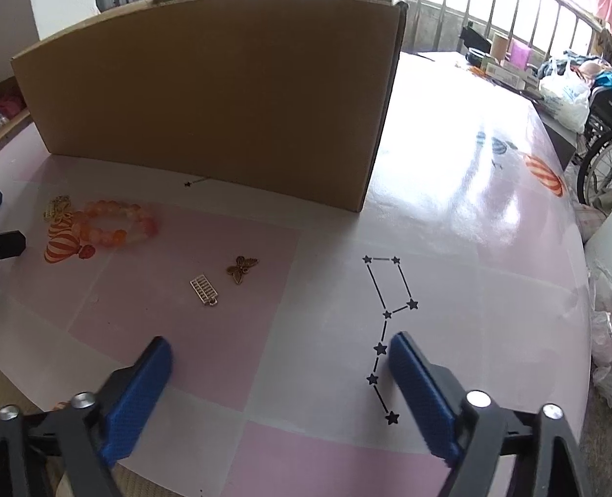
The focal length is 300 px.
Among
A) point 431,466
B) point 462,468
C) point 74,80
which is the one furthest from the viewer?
point 74,80

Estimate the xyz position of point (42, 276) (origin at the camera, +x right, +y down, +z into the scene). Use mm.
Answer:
(-156, 15, 127)

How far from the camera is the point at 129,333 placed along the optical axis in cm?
11.6

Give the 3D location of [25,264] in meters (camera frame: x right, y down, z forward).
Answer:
(-0.181, 0.008, 0.131)

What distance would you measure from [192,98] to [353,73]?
3.19 inches

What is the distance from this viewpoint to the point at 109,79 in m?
0.127

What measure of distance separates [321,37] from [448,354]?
0.142 metres

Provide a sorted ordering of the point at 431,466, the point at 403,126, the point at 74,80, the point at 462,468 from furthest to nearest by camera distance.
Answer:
the point at 403,126, the point at 74,80, the point at 431,466, the point at 462,468

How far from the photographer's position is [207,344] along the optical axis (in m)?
0.117

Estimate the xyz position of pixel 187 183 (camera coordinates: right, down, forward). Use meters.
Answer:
(-0.075, -0.042, 0.177)

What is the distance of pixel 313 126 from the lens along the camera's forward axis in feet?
0.429

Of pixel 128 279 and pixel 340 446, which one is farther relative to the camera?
pixel 128 279

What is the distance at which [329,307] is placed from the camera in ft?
0.432

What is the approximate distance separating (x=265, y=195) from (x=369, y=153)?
6.7 cm

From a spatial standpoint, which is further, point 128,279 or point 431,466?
point 128,279

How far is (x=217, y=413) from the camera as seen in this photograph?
0.100 m

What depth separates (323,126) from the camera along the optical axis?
130 mm

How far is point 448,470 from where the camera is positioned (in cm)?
8.7

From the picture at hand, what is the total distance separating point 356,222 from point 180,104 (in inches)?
4.54

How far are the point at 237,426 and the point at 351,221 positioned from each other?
117mm

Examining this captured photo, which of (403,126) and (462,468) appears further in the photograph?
(403,126)

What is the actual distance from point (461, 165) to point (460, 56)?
0.968 m

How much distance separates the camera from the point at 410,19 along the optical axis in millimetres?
1326
